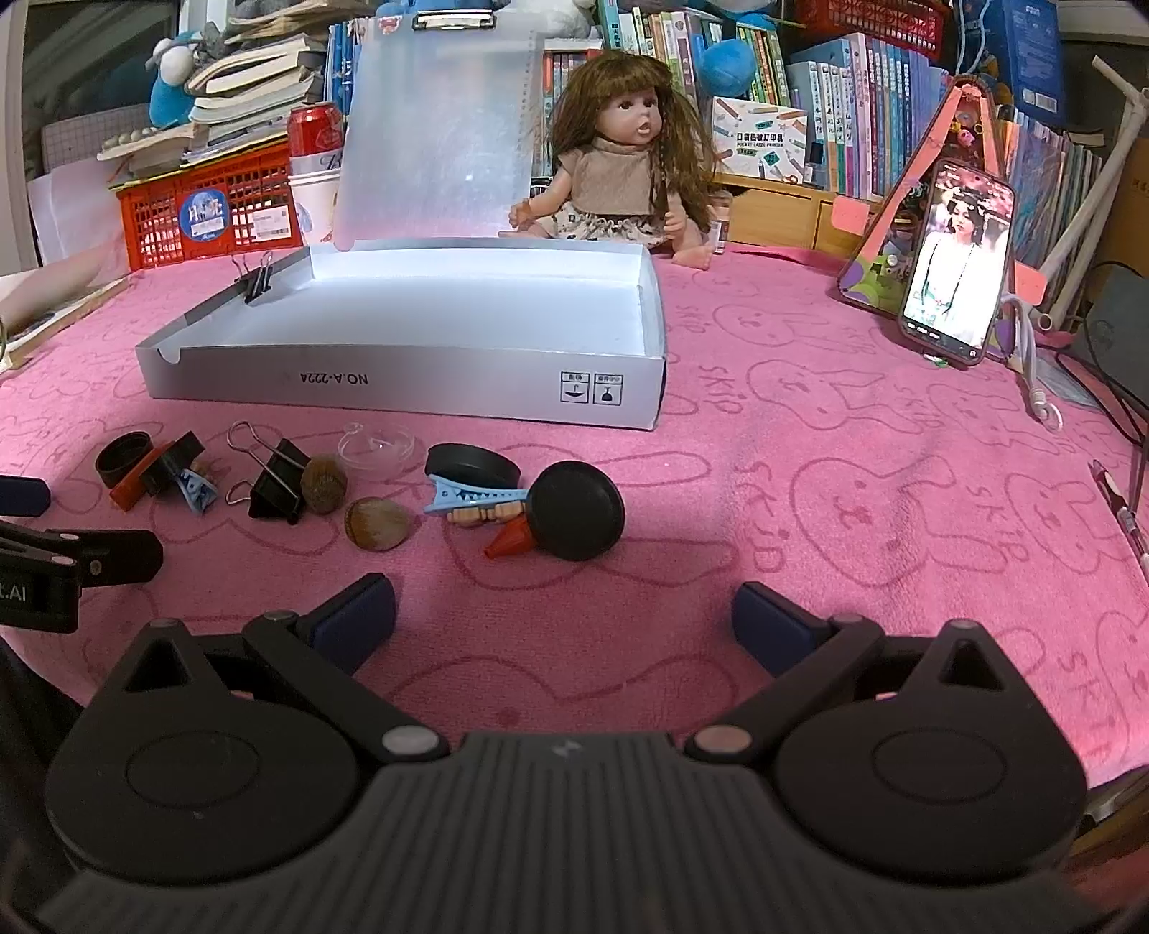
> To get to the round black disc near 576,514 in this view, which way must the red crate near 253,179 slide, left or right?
Right
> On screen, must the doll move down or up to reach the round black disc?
Down
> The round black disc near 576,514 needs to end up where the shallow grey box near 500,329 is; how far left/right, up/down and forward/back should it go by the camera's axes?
4 centimeters left; 10 centimeters up; 15 centimeters forward
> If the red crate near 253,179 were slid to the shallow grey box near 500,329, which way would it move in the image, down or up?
Down
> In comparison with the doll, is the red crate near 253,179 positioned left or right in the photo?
Left
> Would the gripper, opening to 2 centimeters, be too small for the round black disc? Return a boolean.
True
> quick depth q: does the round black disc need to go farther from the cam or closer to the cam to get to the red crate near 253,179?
Farther
